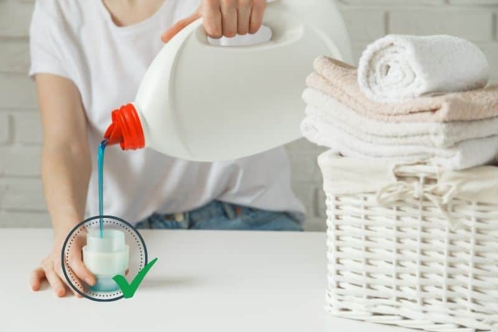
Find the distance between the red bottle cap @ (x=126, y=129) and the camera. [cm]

approx. 149.7 cm

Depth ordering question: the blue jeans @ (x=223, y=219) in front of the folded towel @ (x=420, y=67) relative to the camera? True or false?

false

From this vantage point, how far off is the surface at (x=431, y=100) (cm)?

approx. 131.2 cm

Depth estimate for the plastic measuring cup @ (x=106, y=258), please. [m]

approx. 1.553 m

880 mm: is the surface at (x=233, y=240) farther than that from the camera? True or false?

true

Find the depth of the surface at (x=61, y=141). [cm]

approx. 201.9 cm

